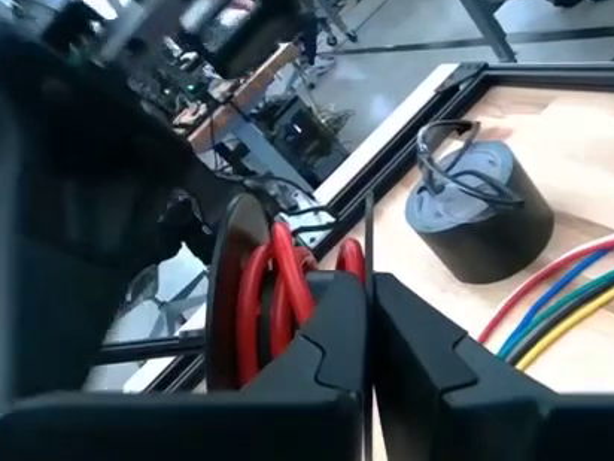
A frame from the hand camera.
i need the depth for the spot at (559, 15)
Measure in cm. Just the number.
224.0
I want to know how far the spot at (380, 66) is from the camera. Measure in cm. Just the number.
363.1
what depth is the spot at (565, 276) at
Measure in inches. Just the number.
14.2
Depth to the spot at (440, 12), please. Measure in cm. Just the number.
349.4
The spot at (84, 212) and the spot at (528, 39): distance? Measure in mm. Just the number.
2646
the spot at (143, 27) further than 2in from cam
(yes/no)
Yes.
